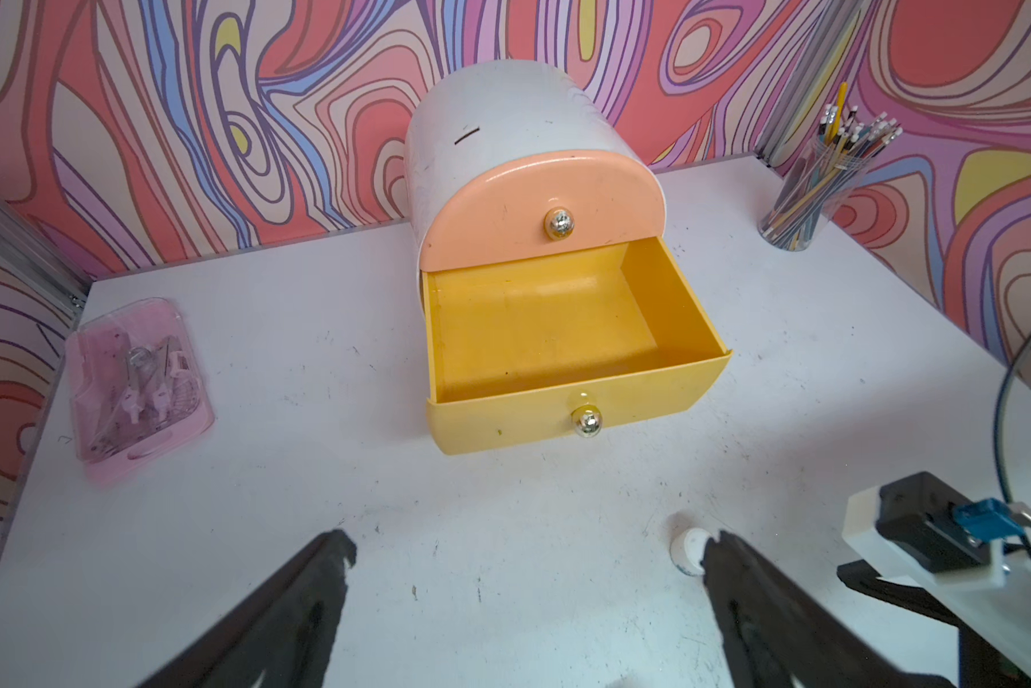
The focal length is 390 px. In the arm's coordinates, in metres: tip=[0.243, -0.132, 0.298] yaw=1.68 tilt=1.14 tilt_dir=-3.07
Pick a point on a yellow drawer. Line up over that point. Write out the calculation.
Yellow drawer: pixel (558, 333)
Where the gripper would land: (504, 629)
Offset right in the image ≈ 0.046 m
Offset up in the image ≈ 0.220 m
Image right, in the arm's axes = (cos(yaw), sin(yaw)) = (cos(1.68), sin(1.68)) = (-0.109, 0.994)
Image up, in the arm's axes = (-sin(yaw), cos(yaw)) = (-0.994, -0.109)
Move = offset right · image right + offset up · image up = 0.046 · (-0.109, 0.994) + 0.220 · (-0.994, -0.109) = (-0.224, 0.022) m
Target = tip + move = (0.243, -0.132) + (-0.224, 0.022) = (0.019, -0.110) m
Length of the move = √((-0.224)² + 0.022²) = 0.225 m
Lined up already (within 0.02 m)? 0.225 ≥ 0.02, so no
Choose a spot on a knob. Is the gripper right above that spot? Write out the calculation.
Knob: pixel (585, 417)
Where the gripper would land: (504, 629)
Offset right in the image ≈ 0.054 m
Offset up in the image ≈ 0.112 m
Image right, in the arm's axes = (cos(yaw), sin(yaw)) = (cos(1.68), sin(1.68)) = (-0.109, 0.994)
Image up, in the arm's axes = (-sin(yaw), cos(yaw)) = (-0.994, -0.109)
Move = offset right · image right + offset up · image up = 0.054 · (-0.109, 0.994) + 0.112 · (-0.994, -0.109) = (-0.117, 0.041) m
Target = tip + move = (0.243, -0.132) + (-0.117, 0.041) = (0.126, -0.091) m
Length of the move = √((-0.117)² + 0.041²) = 0.124 m
Lined up (within 0.02 m)? 0.124 ≥ 0.02, so no
